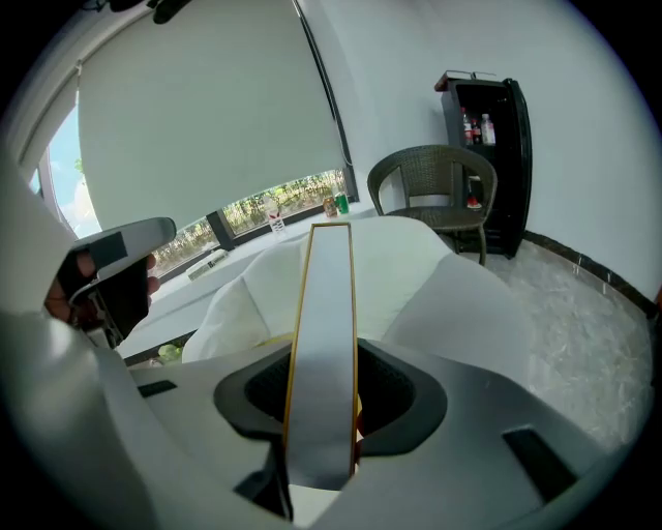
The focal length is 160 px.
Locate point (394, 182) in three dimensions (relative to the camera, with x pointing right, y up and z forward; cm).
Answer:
(35.4, 45.0, 78.4)

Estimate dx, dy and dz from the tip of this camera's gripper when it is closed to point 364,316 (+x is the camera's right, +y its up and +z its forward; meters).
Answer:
(0.088, -0.076, 0.256)

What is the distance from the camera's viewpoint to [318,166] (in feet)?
2.813

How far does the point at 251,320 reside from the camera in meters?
0.470

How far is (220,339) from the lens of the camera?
1.249ft

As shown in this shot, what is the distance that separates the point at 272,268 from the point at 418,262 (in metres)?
0.454

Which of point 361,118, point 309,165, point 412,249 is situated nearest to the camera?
point 412,249

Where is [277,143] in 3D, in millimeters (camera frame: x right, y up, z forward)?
(-301, 673, 728)

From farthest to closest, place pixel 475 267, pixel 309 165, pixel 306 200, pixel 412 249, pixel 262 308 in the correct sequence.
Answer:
pixel 306 200 > pixel 309 165 > pixel 262 308 > pixel 412 249 > pixel 475 267

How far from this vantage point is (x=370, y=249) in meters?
0.385

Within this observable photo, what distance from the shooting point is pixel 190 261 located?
790 mm

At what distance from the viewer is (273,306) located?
501 millimetres

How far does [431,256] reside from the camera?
0.299m

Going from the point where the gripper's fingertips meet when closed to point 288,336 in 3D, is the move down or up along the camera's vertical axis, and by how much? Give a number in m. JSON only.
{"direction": "down", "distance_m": 0.180}

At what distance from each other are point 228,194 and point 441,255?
0.979 metres

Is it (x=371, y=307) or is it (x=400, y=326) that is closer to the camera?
(x=400, y=326)

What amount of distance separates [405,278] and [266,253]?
1.567 ft

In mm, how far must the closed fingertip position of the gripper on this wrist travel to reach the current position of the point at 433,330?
221

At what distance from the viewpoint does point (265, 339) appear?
45.8 cm

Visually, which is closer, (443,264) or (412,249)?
(443,264)

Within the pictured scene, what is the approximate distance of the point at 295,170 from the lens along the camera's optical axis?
0.820m

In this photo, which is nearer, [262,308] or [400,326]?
[400,326]

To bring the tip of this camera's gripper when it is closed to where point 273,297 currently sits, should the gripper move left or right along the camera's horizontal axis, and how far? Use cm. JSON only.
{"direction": "left", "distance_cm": 19.0}

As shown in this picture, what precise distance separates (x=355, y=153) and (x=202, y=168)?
88.7 centimetres

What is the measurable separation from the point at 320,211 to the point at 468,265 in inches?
35.93

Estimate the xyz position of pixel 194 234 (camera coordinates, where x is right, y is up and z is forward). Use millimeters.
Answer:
(-873, 183, 807)

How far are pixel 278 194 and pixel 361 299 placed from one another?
894 millimetres
